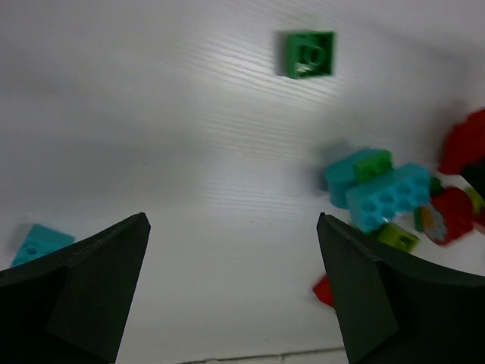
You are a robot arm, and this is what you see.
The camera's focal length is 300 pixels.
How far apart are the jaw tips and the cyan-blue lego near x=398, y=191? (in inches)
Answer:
6.0 in.
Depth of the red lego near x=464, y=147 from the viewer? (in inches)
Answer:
11.5 in.
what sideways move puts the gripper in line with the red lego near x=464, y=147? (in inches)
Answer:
Right by 8.9 in.
